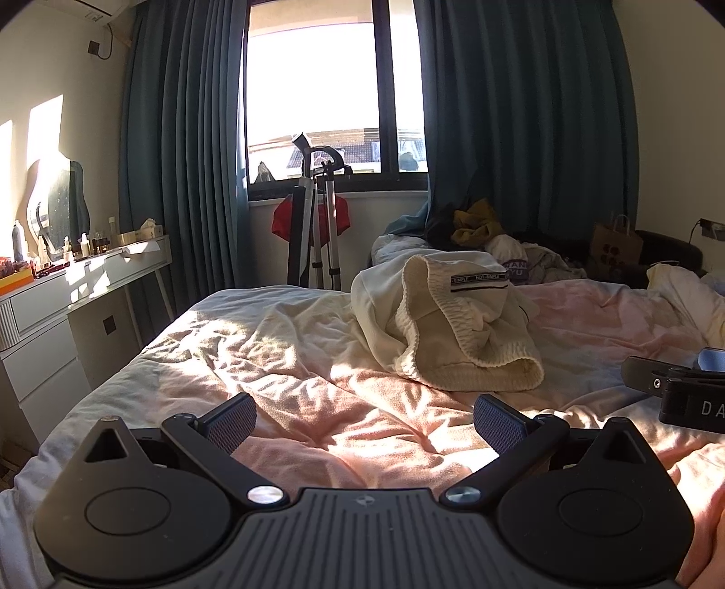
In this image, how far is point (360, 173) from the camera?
1738mm

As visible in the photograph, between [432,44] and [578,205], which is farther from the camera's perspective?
[578,205]

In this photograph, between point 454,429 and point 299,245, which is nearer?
point 454,429

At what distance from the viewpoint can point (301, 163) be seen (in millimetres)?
1767

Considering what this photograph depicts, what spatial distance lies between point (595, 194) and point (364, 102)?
146.5cm

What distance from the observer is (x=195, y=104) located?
1433 mm

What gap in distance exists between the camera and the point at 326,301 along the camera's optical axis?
26.83 inches

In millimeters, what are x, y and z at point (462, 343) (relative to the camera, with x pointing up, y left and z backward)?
(-36, -133, -453)

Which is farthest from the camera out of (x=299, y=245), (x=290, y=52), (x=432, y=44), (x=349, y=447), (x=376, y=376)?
(x=290, y=52)

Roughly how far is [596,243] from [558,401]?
153.7 cm

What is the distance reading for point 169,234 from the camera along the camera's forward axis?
166.5 centimetres

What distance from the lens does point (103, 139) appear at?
4.256 feet

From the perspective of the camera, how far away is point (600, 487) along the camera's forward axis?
5.4cm

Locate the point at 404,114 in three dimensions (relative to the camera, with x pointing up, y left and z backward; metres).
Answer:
(1.142, -0.211, -1.650)

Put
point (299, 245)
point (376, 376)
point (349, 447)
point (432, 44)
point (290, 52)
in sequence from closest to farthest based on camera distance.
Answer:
point (349, 447), point (376, 376), point (299, 245), point (432, 44), point (290, 52)

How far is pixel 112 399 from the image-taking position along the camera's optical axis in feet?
1.177

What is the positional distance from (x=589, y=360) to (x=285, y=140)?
1.851 m

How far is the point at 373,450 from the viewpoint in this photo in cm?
33.2

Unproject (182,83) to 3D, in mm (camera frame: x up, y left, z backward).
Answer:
(1344, 1059, -1369)

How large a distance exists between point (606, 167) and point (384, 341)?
1.981 m

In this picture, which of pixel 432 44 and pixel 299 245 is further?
pixel 432 44

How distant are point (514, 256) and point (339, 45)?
158.4 centimetres

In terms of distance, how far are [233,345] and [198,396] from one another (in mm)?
140
